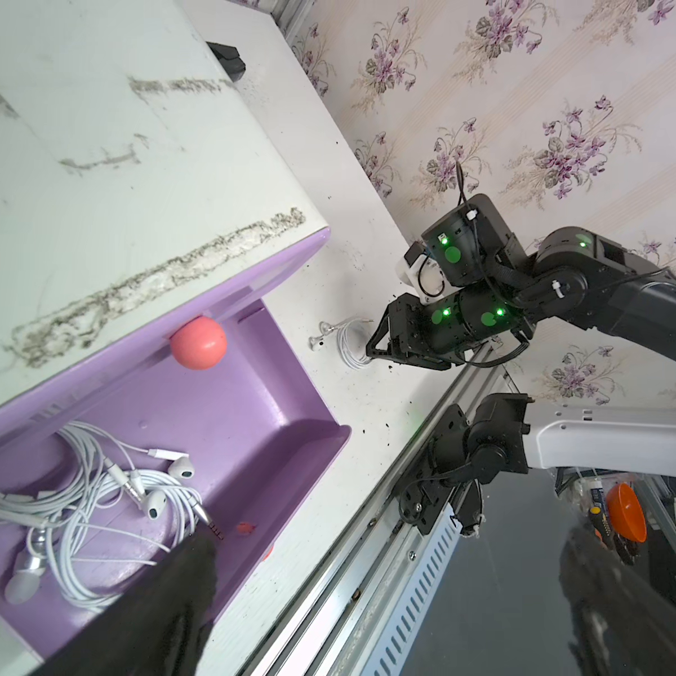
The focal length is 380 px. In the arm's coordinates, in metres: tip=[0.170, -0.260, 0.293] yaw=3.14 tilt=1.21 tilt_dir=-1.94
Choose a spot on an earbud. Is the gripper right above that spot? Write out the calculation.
Earbud: pixel (157, 498)
Spot straight below the gripper: (269, 565)
Gap right in the image ≈ -0.010 m
Gap up in the image ≈ 0.040 m
Image right, in the arm's axes = (cos(yaw), sin(yaw)) = (cos(3.14), sin(3.14)) = (-1.000, 0.002)
Image up, in the arm's axes = (-sin(yaw), cos(yaw)) = (-0.002, -1.000)
Move = gap right × image right + gap up × image up = -0.010 × (-1.000, 0.002) + 0.040 × (-0.002, -1.000) = (0.010, -0.040) m
New position = tip + move = (0.170, -0.260) + (0.010, -0.040) = (0.180, -0.300) m
Length of the move = √(0.010² + (-0.040)²) = 0.041 m
Lined up (within 0.02 m)? 0.041 ≥ 0.02, so no
